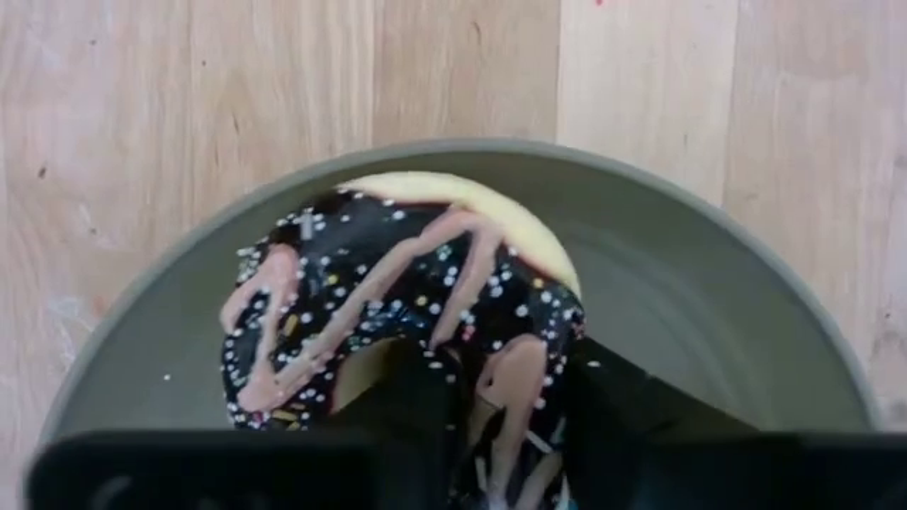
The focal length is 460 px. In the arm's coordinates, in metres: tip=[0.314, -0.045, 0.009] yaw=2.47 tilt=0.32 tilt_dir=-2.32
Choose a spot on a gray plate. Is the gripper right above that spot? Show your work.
Gray plate: at (680, 285)
Going straight down, the gripper lands at: (500, 335)
Offset right in the picture ≈ 0.052 m
Offset up in the picture ≈ 0.010 m
Picture right, in the arm's axes = (cos(yaw), sin(yaw)) = (cos(2.47), sin(2.47)) = (-0.783, 0.622)
Picture up, in the arm's axes = (-sin(yaw), cos(yaw)) = (-0.622, -0.783)
Move = offset right × picture right + offset up × picture up = 0.052 × (-0.783, 0.622) + 0.010 × (-0.622, -0.783) = (-0.047, 0.025) m
Goal = tip + move = (0.314, -0.045) + (-0.047, 0.025) = (0.267, -0.020) m
Distance to move = √((-0.047)² + 0.025²) = 0.053 m
Lined up (within 0.02 m)? 0.053 ≥ 0.02, so no
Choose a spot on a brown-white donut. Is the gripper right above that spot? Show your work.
Brown-white donut: at (384, 285)
Going straight down, the gripper lands at: (500, 335)
Offset right in the picture ≈ -0.024 m
Offset up in the picture ≈ 0.014 m
Picture right, in the arm's axes = (cos(yaw), sin(yaw)) = (cos(2.47), sin(2.47)) = (-0.783, 0.622)
Picture up, in the arm's axes = (-sin(yaw), cos(yaw)) = (-0.622, -0.783)
Move = offset right × picture right + offset up × picture up = -0.024 × (-0.783, 0.622) + 0.014 × (-0.622, -0.783) = (0.010, -0.026) m
Goal = tip + move = (0.314, -0.045) + (0.010, -0.026) = (0.324, -0.071) m
Distance to move = √(0.010² + (-0.026)²) = 0.028 m
Lined up (within 0.02 m)? 0.028 ≥ 0.02, so no
